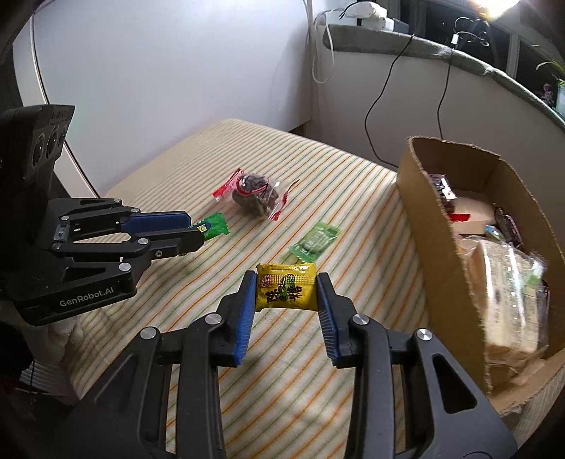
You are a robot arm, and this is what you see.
Say the depth of the light green sachet near column 314, row 242.
(1) 18.4 cm
(2) 8.8 cm
(3) 26.7 cm
(4) 12.7 cm

(1)

What is the distance between the camera and the yellow wrapped candy near column 286, row 291?
(1) 5.1 cm
(2) 2.4 cm
(3) 10.5 cm
(4) 21.8 cm

(3)

Please determine whether the open cardboard box near column 441, row 226 is closer to the camera than the spot at pixel column 108, row 162.
(1) No
(2) Yes

(2)

Tell me the distance between the camera and the spot at pixel column 250, row 380.
(1) 6.8 cm
(2) 11.7 cm
(3) 3.9 cm

(2)

Which is at less depth: the spot at pixel column 379, row 179 or the spot at pixel column 251, row 263?
(1) the spot at pixel column 251, row 263
(2) the spot at pixel column 379, row 179

(1)

Which one's nearer, the spot at pixel column 271, row 370 or the spot at pixel column 132, row 94?
(1) the spot at pixel column 271, row 370
(2) the spot at pixel column 132, row 94

(1)

What depth would a depth sensor at the camera report for the spot at pixel column 202, row 282?
(1) 3.8 cm
(2) 8.0 cm
(3) 35.3 cm
(4) 16.9 cm

(4)

